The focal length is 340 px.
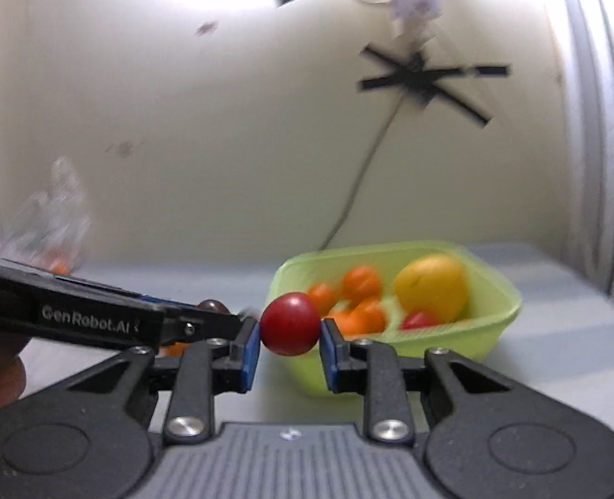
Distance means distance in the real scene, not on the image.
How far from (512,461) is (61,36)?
34.17 inches

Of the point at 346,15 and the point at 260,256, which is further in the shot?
the point at 260,256

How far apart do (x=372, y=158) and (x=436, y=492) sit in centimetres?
48.9

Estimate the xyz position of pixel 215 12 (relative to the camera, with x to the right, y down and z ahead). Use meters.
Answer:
(-0.144, -0.384, 0.454)

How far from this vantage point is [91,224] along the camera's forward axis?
616 mm

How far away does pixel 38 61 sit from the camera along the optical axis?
51.9 centimetres

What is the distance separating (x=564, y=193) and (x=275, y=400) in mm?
533

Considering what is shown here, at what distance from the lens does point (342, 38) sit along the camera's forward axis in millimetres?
442

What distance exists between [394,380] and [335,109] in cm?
46.8

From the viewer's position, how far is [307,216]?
537mm

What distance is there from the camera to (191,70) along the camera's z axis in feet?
1.61

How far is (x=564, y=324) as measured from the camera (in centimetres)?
24.7

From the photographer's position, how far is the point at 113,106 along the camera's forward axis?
0.53 m

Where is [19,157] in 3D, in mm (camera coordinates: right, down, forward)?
(-693, -222, 603)

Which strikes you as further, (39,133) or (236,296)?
(39,133)

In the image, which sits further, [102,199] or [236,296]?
[102,199]

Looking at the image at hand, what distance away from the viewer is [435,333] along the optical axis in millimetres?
187

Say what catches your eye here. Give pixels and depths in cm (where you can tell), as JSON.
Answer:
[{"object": "red cherry tomato", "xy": [290, 323], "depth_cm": 13.2}, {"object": "clear plastic bag", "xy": [49, 220]}]
